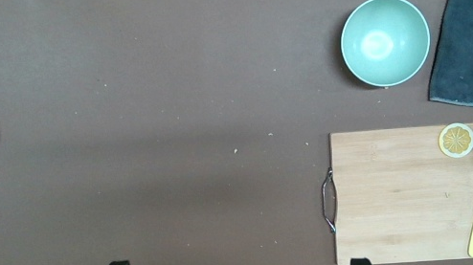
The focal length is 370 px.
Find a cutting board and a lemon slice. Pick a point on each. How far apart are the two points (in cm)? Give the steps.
Cutting board: at (405, 195), depth ≈ 62.6 cm
Lemon slice: at (457, 138), depth ≈ 60.9 cm
Offset across the image ≈ 12.6 cm
Depth offset = 62.6 − 60.9 = 1.7 cm
Straight-line distance = √(offset across the image² + depth offset²) = √(12.6² + 1.7²) = 12.7 cm
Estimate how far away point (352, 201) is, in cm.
63.0
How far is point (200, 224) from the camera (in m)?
0.655
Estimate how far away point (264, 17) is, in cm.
60.5
